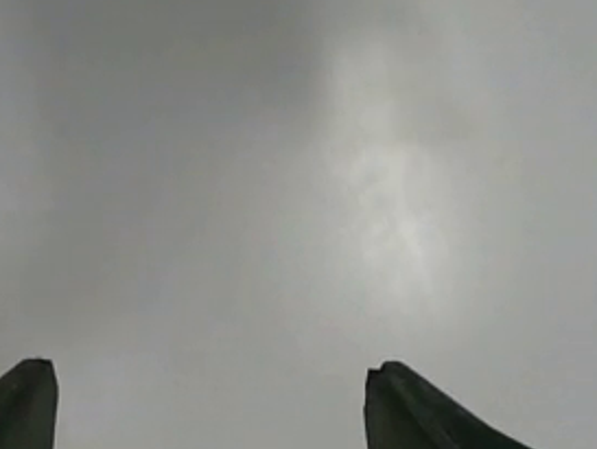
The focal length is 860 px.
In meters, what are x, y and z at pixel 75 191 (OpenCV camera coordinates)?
(-0.085, -0.012, 0.323)

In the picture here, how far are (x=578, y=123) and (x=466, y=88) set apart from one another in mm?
43

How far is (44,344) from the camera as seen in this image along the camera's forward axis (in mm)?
343

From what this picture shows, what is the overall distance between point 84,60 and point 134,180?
0.157 feet

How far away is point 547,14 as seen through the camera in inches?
12.24

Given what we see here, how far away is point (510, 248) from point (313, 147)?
0.086m

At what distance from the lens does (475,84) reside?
0.317 meters

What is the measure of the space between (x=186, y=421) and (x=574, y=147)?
0.186 m

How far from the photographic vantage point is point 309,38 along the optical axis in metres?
0.309

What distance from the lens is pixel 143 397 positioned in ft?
1.154

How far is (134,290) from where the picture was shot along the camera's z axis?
337 millimetres

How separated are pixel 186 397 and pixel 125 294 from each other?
5.2 cm

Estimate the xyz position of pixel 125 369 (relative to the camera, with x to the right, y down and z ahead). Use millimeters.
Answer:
(-71, 59, 347)

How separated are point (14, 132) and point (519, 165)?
0.617 feet

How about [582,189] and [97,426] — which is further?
[97,426]

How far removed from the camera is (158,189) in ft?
1.064

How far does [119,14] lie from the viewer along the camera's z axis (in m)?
0.304

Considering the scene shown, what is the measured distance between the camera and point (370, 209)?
0.330 m

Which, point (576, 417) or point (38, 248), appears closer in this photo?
point (38, 248)

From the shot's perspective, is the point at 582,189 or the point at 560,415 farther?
the point at 560,415

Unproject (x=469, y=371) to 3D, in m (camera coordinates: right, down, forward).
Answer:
(0.068, 0.059, 0.353)
